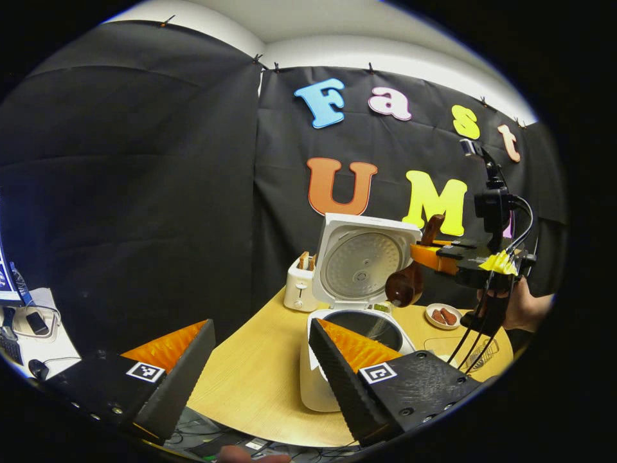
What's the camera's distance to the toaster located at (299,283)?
65.8 centimetres.
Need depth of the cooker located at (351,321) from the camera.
45.5 centimetres.
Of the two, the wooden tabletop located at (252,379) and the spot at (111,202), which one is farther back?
Looks like the spot at (111,202).
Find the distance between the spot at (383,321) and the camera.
The spot at (383,321) sits about 43.1 centimetres away.
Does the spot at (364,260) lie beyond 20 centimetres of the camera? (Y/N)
Y
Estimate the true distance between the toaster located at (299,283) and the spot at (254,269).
Looks like 42.7 centimetres.
